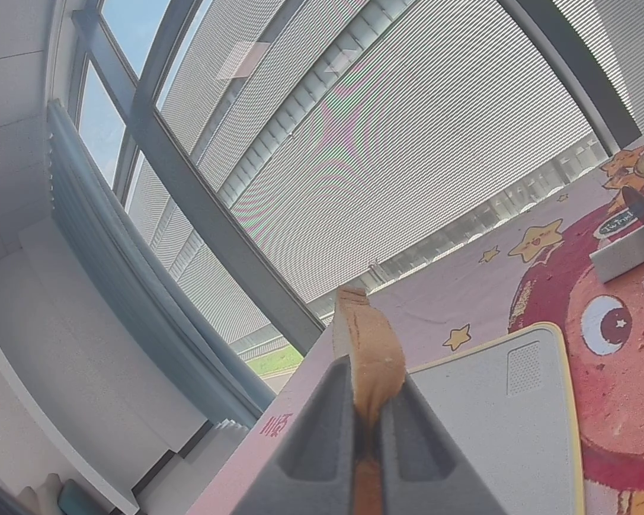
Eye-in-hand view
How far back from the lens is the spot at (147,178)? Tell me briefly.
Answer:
Around 144.3 centimetres.
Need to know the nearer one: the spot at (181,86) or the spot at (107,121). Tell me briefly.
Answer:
The spot at (181,86), I think.
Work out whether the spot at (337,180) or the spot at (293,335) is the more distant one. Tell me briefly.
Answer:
The spot at (293,335) is the farther one.
